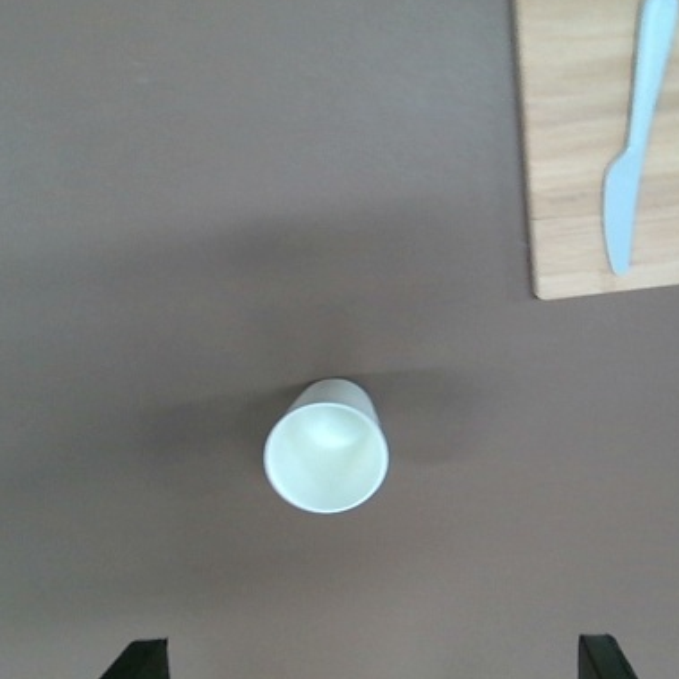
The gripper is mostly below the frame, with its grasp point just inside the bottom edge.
Determine if the end effector, advanced 100 mm along its pointing direction, would still be short of the cup. (yes/no)
Yes.
Need the left-right offset of the cup wrt the fingertips.
54 mm to the left.
